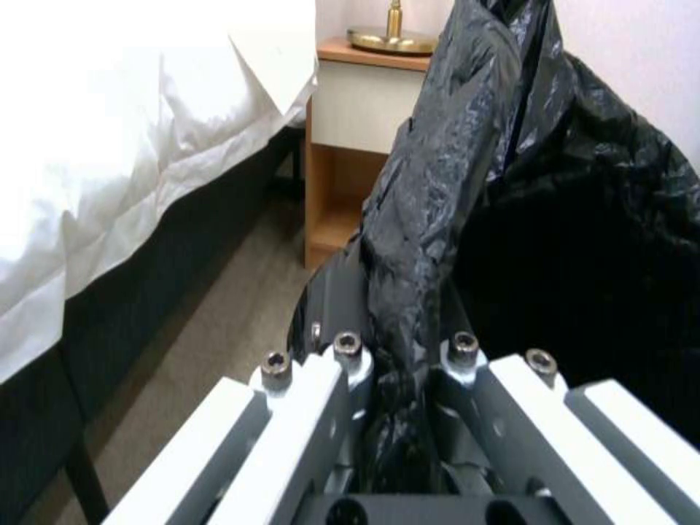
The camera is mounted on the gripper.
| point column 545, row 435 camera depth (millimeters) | 66 |
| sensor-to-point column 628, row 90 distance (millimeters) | 1077 |
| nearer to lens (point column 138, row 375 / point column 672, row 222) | point column 672, row 222 |
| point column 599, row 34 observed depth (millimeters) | 1044 |
